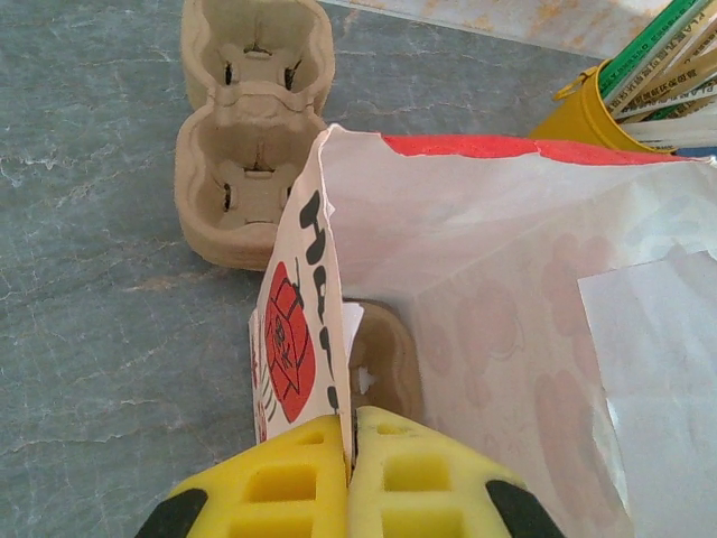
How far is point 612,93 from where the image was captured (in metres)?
0.384

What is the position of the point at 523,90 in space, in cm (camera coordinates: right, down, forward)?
(19.6, -20.7, 50.3)

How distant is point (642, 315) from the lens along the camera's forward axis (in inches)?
5.62

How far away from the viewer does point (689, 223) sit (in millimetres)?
132

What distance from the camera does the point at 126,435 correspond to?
291 mm

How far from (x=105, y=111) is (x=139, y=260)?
5.18 inches

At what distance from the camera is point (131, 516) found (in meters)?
0.279

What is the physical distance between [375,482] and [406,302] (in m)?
0.200

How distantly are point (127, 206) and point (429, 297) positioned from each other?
24.4cm

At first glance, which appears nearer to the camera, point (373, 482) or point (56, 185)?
point (373, 482)

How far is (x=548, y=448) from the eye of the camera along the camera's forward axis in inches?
7.07

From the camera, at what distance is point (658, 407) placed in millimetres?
139

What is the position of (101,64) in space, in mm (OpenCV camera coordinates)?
(-212, -173, 367)

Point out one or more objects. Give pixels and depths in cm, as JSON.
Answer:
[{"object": "brown cup carrier", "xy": [387, 359], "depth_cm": 26.8}]

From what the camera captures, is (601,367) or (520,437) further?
(520,437)

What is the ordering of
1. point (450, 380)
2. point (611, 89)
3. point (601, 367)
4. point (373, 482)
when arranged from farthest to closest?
1. point (611, 89)
2. point (450, 380)
3. point (601, 367)
4. point (373, 482)

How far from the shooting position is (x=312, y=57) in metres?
0.326

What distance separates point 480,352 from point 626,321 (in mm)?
77
